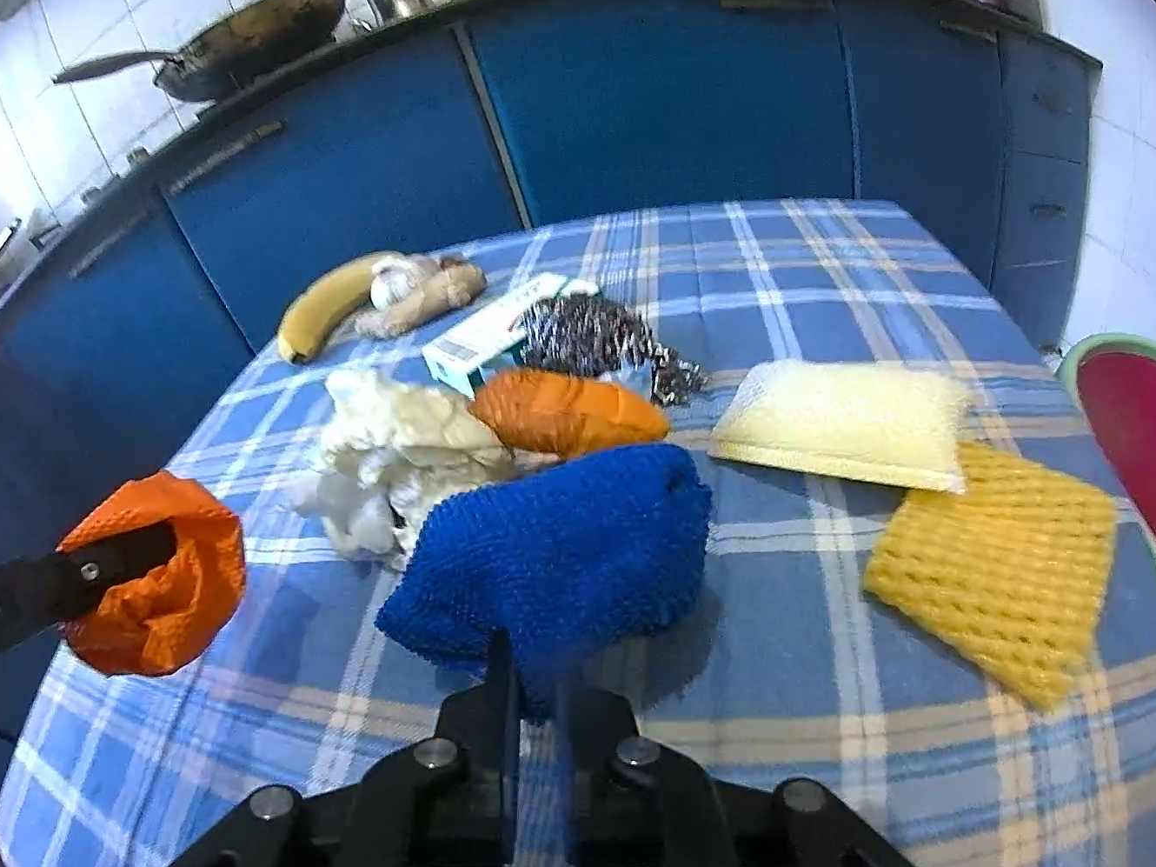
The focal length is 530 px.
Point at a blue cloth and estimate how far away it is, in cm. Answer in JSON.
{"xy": [574, 557], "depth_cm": 11.6}
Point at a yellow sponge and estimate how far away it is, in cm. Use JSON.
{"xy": [960, 565], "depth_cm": 11.3}
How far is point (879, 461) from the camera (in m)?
0.139
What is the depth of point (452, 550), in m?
0.121
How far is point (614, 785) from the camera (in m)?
0.073
